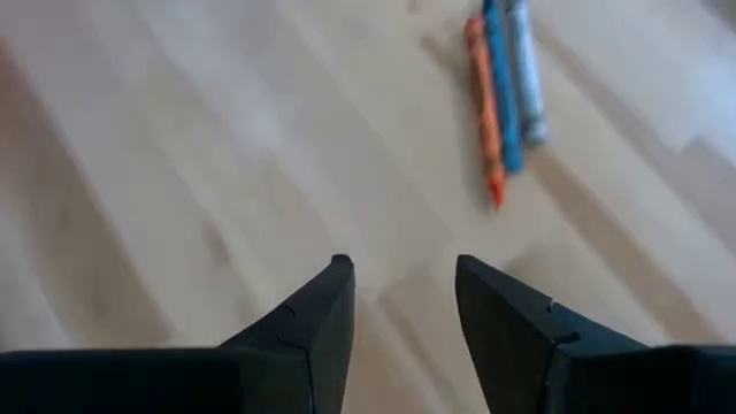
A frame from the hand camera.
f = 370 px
Prompt: Which direction in the picture, left or right, would the grey-white crayon located at (533, 121) travel if it were pushed directly away from the gripper?
Response: Right

Prompt: Would the test x < width / 2 evaluate to true for the blue crayon located at (512, 150)?
Response: No

Prompt: Tapping the grey-white crayon located at (533, 121) on its left edge sends it which way, away from the centre or toward the centre of the image?
Response: Away from the centre

